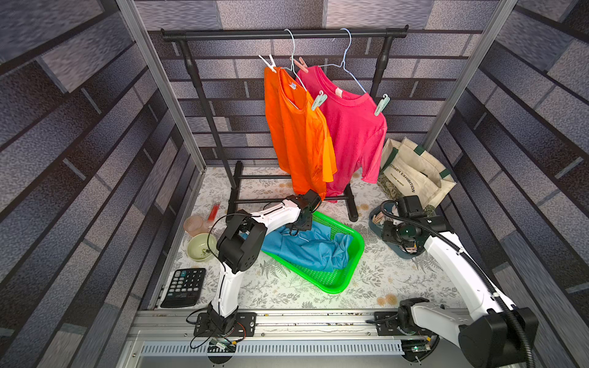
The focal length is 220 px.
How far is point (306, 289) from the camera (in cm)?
83.1
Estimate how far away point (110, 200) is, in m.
0.660
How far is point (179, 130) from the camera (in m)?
1.056
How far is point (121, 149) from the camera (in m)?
0.700
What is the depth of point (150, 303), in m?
0.846
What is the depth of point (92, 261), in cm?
60.0
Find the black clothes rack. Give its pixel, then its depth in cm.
(349, 188), 111.3 cm
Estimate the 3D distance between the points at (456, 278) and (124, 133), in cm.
98.7
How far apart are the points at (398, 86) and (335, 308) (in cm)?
91.7
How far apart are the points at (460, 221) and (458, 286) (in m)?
0.568
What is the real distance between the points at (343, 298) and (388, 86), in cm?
87.2
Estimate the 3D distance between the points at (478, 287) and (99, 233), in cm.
92.7
